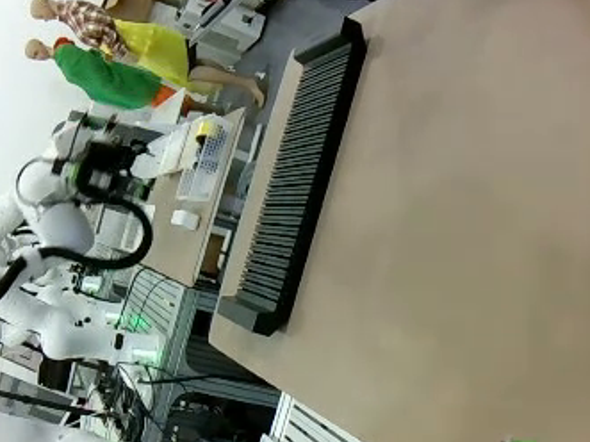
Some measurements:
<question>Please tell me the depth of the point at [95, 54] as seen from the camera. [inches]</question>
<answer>Around 177.5 in.</answer>
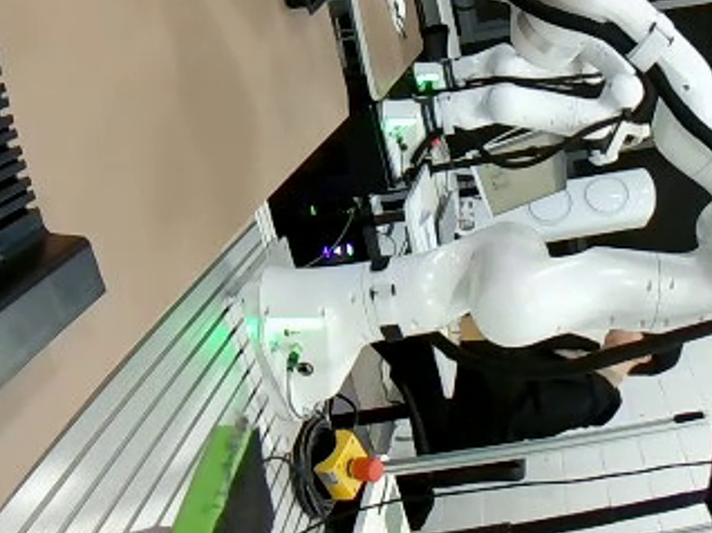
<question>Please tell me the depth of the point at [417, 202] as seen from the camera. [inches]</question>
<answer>Around 91.1 in.</answer>
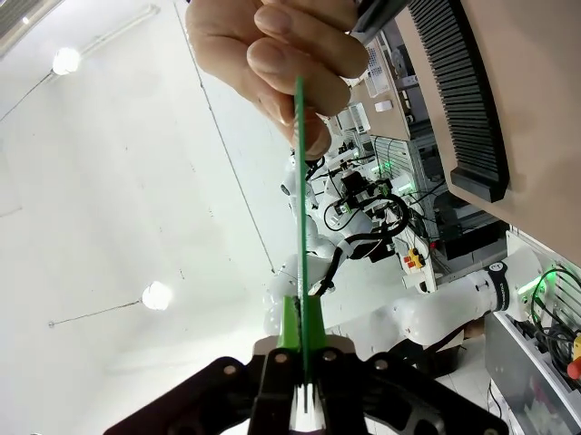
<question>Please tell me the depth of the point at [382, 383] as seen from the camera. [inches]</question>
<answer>Around 3.7 in.</answer>
